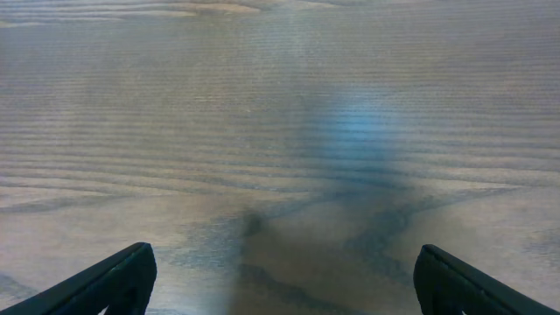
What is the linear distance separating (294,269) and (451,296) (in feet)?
0.32

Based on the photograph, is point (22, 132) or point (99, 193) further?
point (22, 132)

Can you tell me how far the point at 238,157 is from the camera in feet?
0.64

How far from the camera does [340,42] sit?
23.6 centimetres

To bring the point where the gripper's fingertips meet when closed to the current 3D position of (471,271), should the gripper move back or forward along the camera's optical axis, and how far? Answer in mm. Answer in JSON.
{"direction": "back", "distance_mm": 23}

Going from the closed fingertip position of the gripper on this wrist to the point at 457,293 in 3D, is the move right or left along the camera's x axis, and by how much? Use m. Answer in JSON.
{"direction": "right", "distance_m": 0.046}

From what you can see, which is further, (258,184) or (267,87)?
(267,87)

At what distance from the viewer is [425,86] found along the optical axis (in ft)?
0.69

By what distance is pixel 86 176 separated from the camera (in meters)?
0.20

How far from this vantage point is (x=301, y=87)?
0.22 meters

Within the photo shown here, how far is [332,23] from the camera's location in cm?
24.7

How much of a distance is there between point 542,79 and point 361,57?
0.13 meters

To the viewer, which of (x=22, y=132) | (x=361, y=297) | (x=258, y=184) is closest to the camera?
(x=361, y=297)

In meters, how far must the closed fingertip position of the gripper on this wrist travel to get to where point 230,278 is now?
0.08

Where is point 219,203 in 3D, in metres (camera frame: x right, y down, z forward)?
(-0.041, 0.029, 0.183)

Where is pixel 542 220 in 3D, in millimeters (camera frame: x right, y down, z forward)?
(152, 36, 164)

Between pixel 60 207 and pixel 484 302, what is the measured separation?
23.3cm

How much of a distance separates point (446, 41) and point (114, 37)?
11.47 inches

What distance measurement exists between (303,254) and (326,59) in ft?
0.50

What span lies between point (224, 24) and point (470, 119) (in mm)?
215

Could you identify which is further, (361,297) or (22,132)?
(22,132)

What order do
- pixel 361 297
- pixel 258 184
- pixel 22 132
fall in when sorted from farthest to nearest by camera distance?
1. pixel 22 132
2. pixel 258 184
3. pixel 361 297

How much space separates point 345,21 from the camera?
9.70 inches

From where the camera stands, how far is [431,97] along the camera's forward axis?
0.21m

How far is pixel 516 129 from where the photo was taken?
0.19 meters

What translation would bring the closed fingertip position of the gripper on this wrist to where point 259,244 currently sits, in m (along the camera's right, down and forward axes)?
(-0.013, 0.018, 0.074)

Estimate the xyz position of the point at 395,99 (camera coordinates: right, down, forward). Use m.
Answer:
(0.083, -0.043, 0.208)
